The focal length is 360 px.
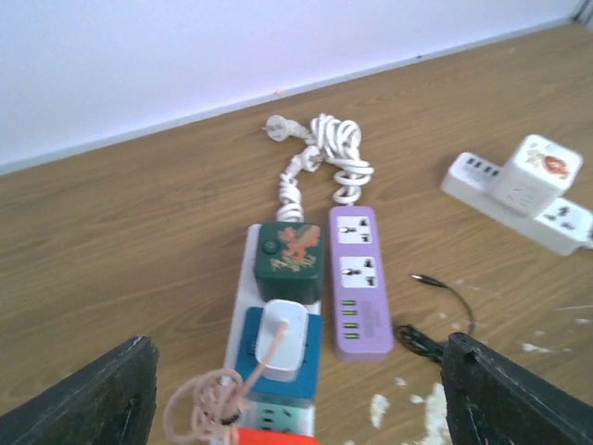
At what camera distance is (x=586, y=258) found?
1.310 feet

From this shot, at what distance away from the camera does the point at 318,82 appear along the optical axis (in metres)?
0.583

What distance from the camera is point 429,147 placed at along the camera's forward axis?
0.494 m

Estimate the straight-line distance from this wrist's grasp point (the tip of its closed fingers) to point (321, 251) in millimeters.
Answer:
208

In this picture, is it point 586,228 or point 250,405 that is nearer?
point 250,405

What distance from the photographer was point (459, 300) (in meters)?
0.372

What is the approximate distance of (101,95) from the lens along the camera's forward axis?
18.33 inches

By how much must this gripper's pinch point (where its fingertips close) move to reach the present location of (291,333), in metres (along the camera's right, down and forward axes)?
(-0.003, 0.031, 0.127)

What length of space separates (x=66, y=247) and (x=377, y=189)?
37.1 centimetres

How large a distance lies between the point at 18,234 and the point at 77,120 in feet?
0.540

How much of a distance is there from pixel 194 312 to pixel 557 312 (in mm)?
367

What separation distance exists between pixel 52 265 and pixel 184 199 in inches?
6.28

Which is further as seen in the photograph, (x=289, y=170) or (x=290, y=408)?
(x=289, y=170)

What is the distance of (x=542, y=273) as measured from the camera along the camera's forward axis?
38.9cm

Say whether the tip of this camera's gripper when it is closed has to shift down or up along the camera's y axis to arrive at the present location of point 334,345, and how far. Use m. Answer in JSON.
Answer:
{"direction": "down", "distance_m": 0.074}

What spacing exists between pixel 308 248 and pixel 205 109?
342mm

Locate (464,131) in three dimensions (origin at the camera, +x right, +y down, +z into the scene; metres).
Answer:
(0.241, -0.135, 0.513)

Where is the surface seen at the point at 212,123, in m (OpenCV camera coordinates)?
(-0.118, -0.147, 0.521)

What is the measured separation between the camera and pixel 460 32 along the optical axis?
0.632 metres

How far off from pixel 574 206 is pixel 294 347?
1.222ft

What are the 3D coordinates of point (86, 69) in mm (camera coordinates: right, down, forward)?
(-251, -190, 434)

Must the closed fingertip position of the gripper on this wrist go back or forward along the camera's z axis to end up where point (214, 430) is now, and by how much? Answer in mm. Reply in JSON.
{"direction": "forward", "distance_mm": 88}

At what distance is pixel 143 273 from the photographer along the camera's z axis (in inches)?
15.31

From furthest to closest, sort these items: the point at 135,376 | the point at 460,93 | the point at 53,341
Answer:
the point at 460,93 > the point at 53,341 > the point at 135,376

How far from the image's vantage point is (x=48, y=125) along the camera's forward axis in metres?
0.470

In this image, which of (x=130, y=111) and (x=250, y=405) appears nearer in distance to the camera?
(x=250, y=405)

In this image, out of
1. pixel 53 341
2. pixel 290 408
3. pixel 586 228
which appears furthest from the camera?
pixel 586 228
